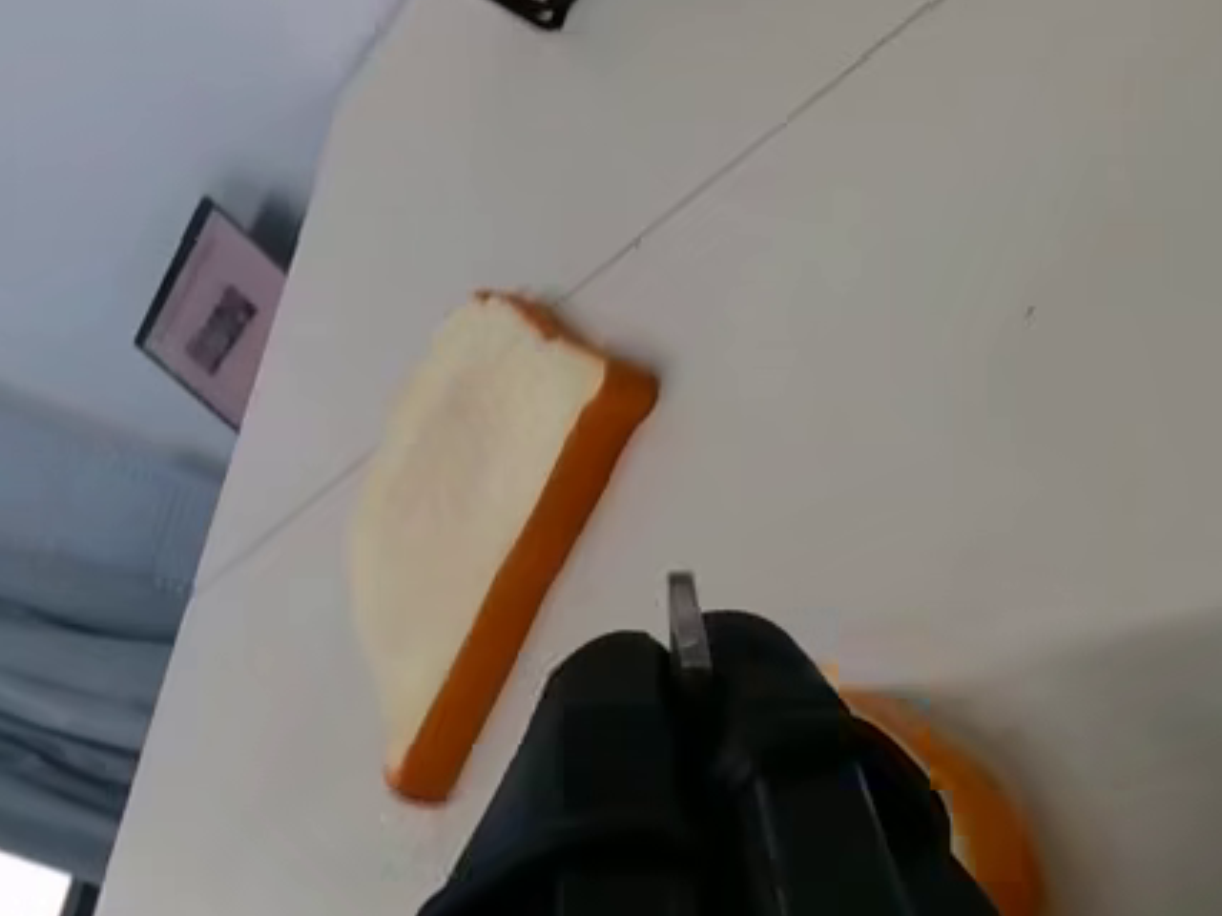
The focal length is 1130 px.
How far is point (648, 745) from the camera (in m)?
0.071
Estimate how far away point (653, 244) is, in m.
0.261
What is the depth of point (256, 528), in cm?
55.3
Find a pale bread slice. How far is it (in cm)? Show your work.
Pixel: (510, 430)
Edge pixels: (378, 685), (564, 329)
Size in pixels = √((564 - 378)² + (685 - 329)²) = 402 px
True size ≈ 9.9 cm
Distance from the camera = focal length · true size / size in pixels = 1130 · 9.9 / 402 = 27.8 cm
